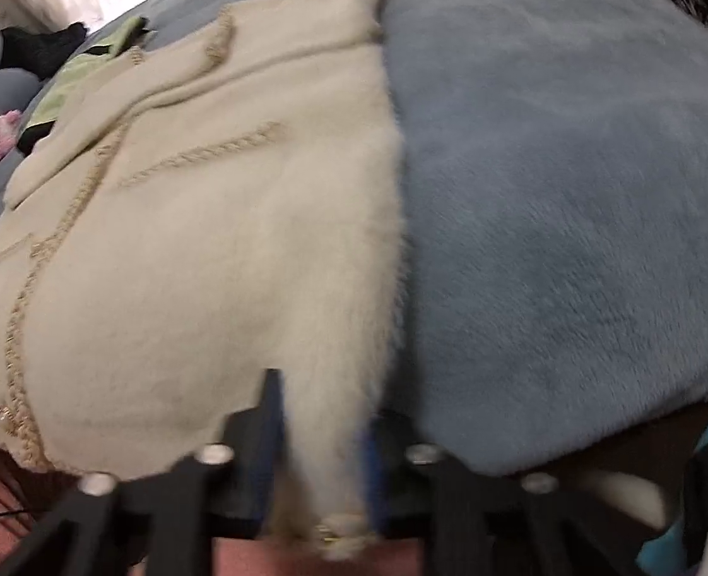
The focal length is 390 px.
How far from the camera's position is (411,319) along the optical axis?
13.7 centimetres

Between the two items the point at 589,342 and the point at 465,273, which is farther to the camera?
the point at 465,273

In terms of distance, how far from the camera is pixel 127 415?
0.468ft

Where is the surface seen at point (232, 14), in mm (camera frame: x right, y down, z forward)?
(-164, -393, 432)

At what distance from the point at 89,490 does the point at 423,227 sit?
0.143 m

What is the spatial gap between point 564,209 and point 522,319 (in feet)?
0.168

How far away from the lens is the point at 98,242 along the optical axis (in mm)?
205

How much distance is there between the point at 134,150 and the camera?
28.2cm

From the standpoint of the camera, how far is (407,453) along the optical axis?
0.267 ft

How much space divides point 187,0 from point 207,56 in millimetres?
546

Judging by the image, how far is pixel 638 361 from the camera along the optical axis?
102 millimetres

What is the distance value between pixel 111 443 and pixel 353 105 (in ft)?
0.733

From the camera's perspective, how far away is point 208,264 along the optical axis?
163 mm

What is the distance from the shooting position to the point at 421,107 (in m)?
0.203

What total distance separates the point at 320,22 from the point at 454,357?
0.327m

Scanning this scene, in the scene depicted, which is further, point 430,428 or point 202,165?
point 202,165

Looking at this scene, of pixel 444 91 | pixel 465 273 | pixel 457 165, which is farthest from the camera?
pixel 444 91

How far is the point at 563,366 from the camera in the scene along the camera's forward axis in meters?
0.113

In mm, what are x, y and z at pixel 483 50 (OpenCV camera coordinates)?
(94, -162, 220)

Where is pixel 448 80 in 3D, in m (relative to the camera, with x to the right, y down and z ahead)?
(0.061, -0.127, 0.210)

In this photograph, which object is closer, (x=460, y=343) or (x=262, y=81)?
(x=460, y=343)

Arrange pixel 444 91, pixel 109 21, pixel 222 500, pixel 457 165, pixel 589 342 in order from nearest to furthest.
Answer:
pixel 222 500
pixel 589 342
pixel 457 165
pixel 444 91
pixel 109 21

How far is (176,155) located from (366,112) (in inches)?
5.29
